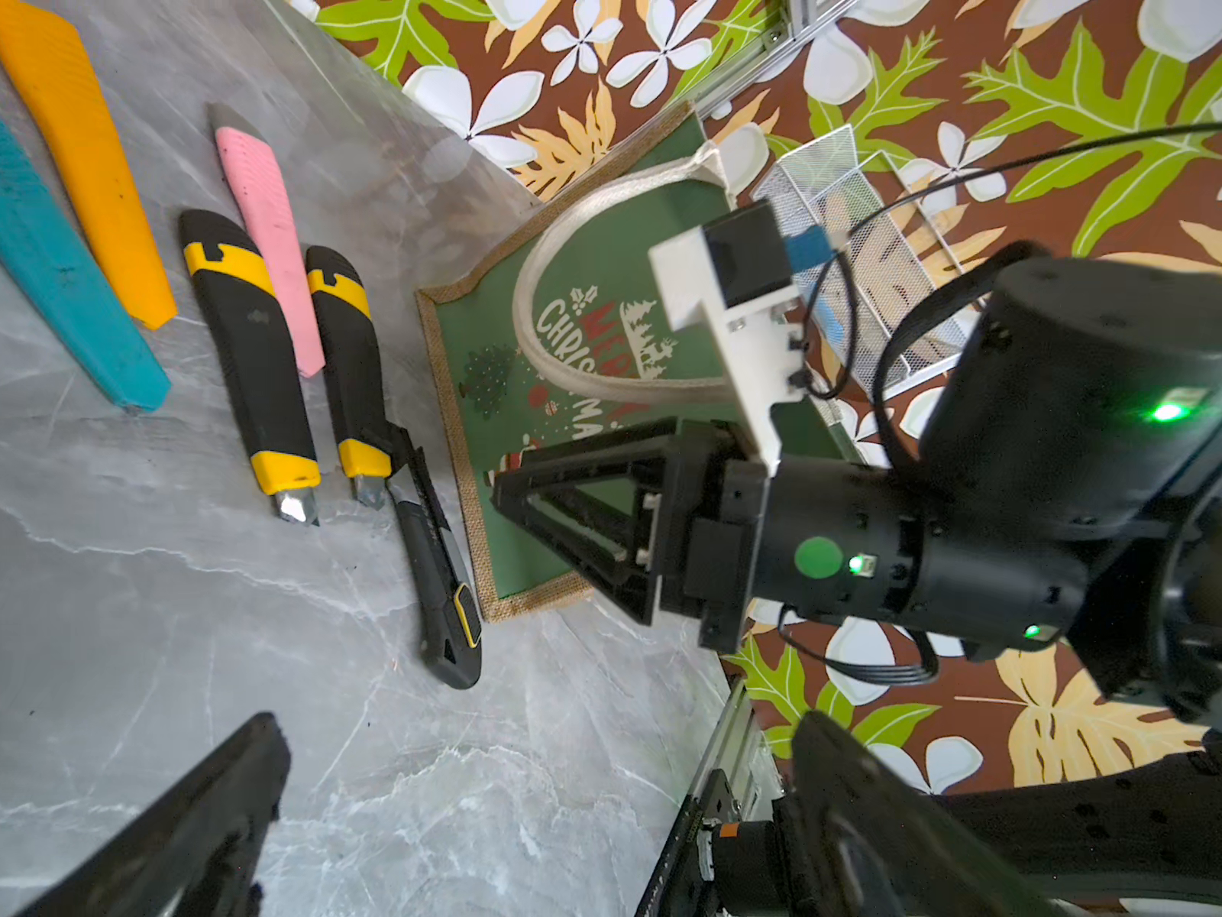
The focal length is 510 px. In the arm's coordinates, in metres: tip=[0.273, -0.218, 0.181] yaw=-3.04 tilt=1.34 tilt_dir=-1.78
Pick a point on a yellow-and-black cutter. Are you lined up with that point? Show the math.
Yellow-and-black cutter: at (226, 265)
Where the gripper would land, going straight down: (137, 830)
Error right in the image ≈ -0.070 m (measured parallel to the ground, though from here the point appears right of the landing spot)
Error up in the image ≈ 0.213 m
Image right, in the arm's axes = (cos(yaw), sin(yaw)) = (cos(-3.04), sin(-3.04)) = (-0.995, -0.101)
Image up, in the arm's axes = (-sin(yaw), cos(yaw)) = (0.101, -0.995)
Move = error right * image right + error up * image up = -0.070 * (-0.995, -0.101) + 0.213 * (0.101, -0.995) = (0.091, -0.205) m
New position = tip + move = (0.273, -0.218) + (0.091, -0.205) = (0.364, -0.423) m
Length of the move = sqrt(0.091^2 + (-0.205)^2) = 0.224 m
Lined up (within 0.02 m)? 0.224 >= 0.02, so no
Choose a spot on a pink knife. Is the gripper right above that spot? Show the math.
Pink knife: at (251, 170)
Where the gripper would land, going straight down: (137, 830)
Error right in the image ≈ -0.086 m (measured parallel to the ground, though from here the point appears right of the landing spot)
Error up in the image ≈ 0.290 m
Image right, in the arm's axes = (cos(yaw), sin(yaw)) = (cos(-3.04), sin(-3.04)) = (-0.995, -0.101)
Image up, in the arm's axes = (-sin(yaw), cos(yaw)) = (0.101, -0.995)
Move = error right * image right + error up * image up = -0.086 * (-0.995, -0.101) + 0.290 * (0.101, -0.995) = (0.115, -0.280) m
New position = tip + move = (0.273, -0.218) + (0.115, -0.280) = (0.388, -0.498) m
Length of the move = sqrt(0.115^2 + (-0.280)^2) = 0.303 m
Lined up (within 0.02 m)? 0.303 >= 0.02, so no
